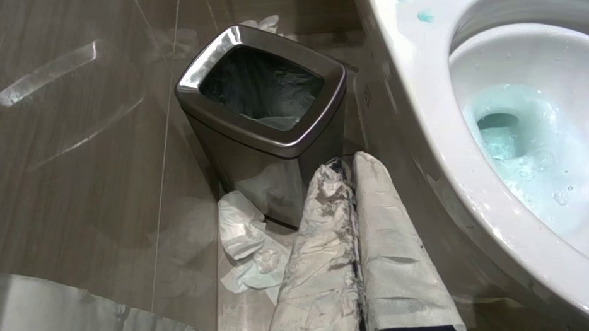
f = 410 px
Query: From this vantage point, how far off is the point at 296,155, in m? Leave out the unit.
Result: 0.57
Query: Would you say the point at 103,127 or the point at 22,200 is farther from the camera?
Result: point at 103,127
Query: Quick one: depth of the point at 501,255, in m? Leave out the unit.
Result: 0.35
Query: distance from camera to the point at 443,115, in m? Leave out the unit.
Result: 0.42
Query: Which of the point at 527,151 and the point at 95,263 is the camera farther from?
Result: point at 527,151
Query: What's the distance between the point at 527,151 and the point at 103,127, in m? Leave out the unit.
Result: 0.57
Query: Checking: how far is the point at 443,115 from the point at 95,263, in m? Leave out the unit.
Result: 0.36
